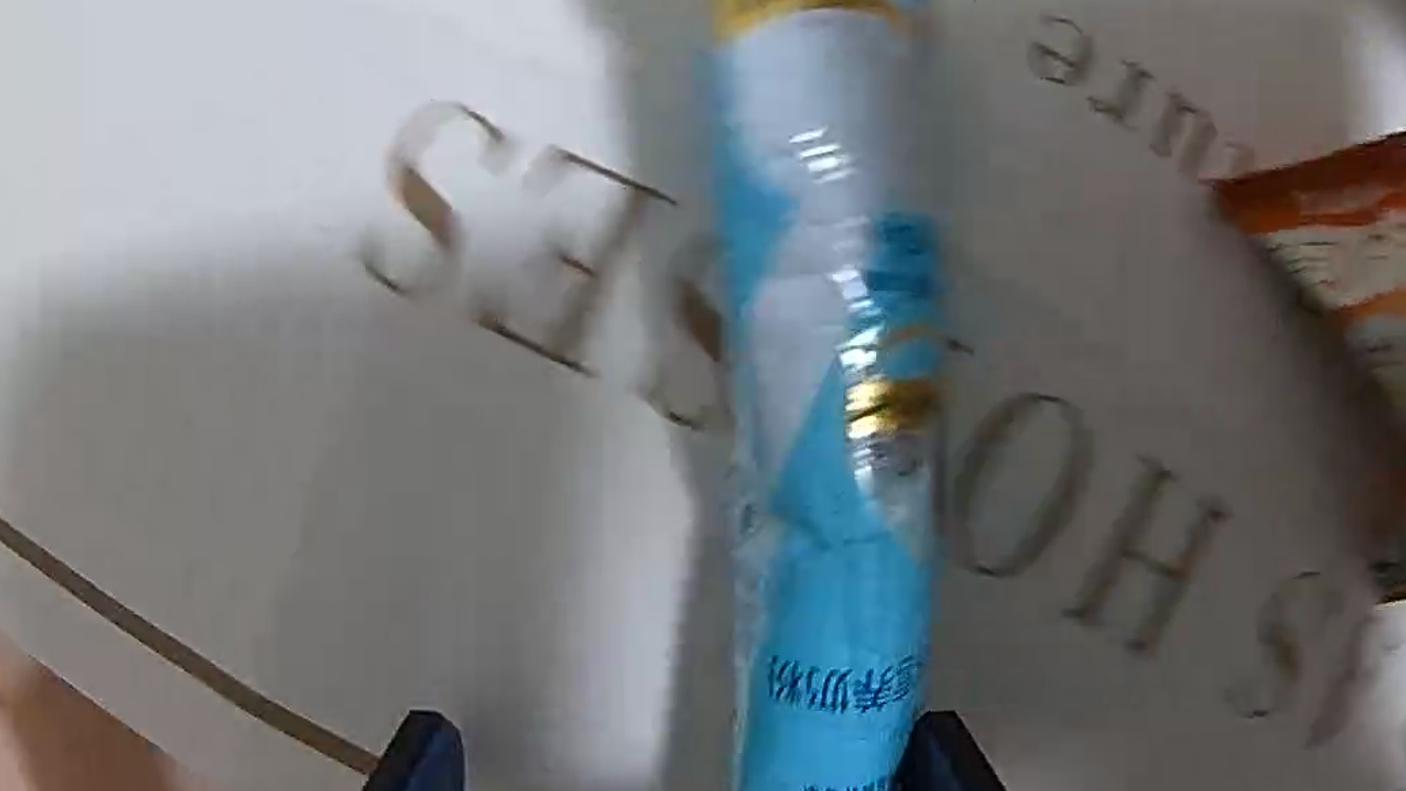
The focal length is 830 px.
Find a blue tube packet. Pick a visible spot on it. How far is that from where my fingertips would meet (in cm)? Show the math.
Where the fingertips would meet: at (675, 721), depth: about 13.1 cm
Blue tube packet: at (827, 449), depth: about 8.0 cm
Forward = object depth - fingertip depth = 8.0 - 13.1 = -5.1 cm
Right of the fingertips: about 1.5 cm
Down from the fingertips: about -4.0 cm
Straight-line distance = sqrt(forward^2 + right^2 + down^2) = sqrt((-5.1)^2 + 1.5^2 + (-4.0)^2) = 6.7 cm
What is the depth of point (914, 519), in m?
0.082
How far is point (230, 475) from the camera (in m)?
0.113
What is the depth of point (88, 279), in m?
0.108
